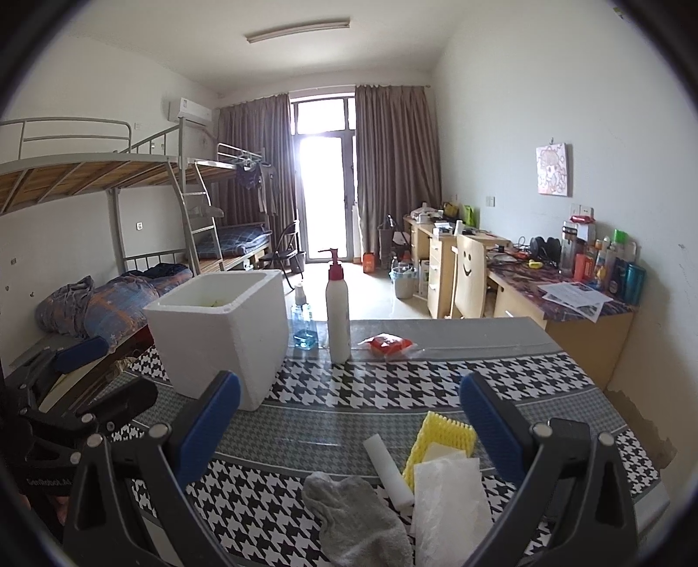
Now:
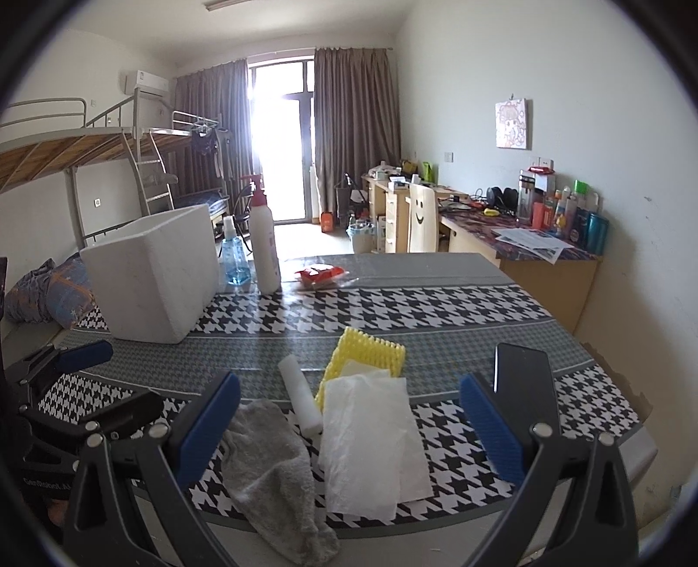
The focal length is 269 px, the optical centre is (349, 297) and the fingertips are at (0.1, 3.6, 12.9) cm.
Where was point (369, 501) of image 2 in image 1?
[453, 558]
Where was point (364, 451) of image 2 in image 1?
[450, 522]
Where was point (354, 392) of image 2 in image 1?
[442, 474]
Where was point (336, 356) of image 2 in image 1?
[421, 439]
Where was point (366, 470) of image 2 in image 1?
[450, 536]
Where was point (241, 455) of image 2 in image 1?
[338, 527]
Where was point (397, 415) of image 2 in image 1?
[473, 490]
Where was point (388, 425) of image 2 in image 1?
[466, 499]
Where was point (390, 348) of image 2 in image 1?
[464, 429]
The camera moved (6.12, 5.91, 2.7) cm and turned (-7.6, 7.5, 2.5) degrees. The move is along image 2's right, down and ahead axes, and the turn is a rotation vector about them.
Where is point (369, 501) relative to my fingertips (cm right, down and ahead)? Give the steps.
Match in image 1: (453, 558)
Lens distortion: too large to triangulate
Depth ≈ 13.4 cm
Right of the camera ≈ 1.3 cm
Down from the camera ≈ 13.0 cm
From the fingertips = (right, down, depth) - fingertips = (1.3, 13.0, 13.4) - (0.1, 3.6, 12.9) = (1.2, 9.4, 0.5) cm
Would the fingertips close on that exact spot? no
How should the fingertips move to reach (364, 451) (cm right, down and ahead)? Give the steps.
Match in image 1: (450, 522)
Lens distortion: too large to triangulate
Depth ≈ 16.4 cm
Right of the camera ≈ 1.1 cm
Down from the camera ≈ 10.7 cm
From the fingertips = (right, down, depth) - fingertips = (1.1, 10.7, 16.4) - (0.1, 3.6, 12.9) = (1.0, 7.1, 3.5) cm
Would the fingertips close on that exact spot? no
